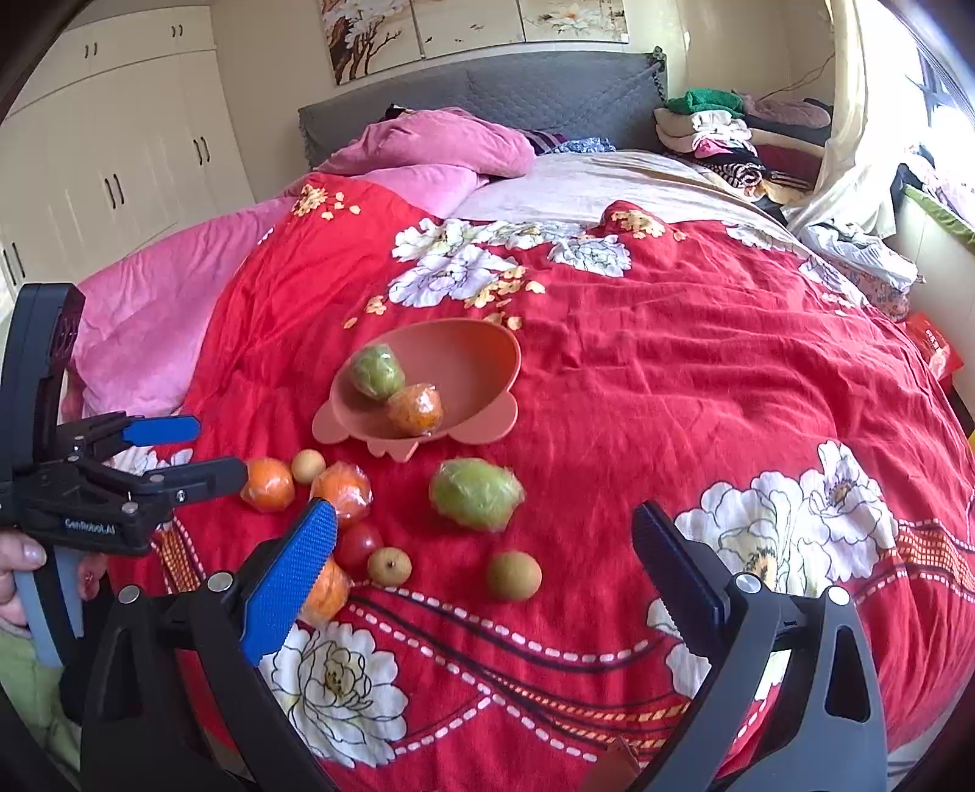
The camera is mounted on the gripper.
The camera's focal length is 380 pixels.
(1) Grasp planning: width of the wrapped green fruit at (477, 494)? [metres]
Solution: ~0.046 metres
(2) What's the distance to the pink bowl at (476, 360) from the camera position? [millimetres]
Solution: ~301 millimetres
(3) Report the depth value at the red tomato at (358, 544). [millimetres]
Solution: ~195 millimetres
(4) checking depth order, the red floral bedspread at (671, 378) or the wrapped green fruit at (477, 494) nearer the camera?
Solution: the wrapped green fruit
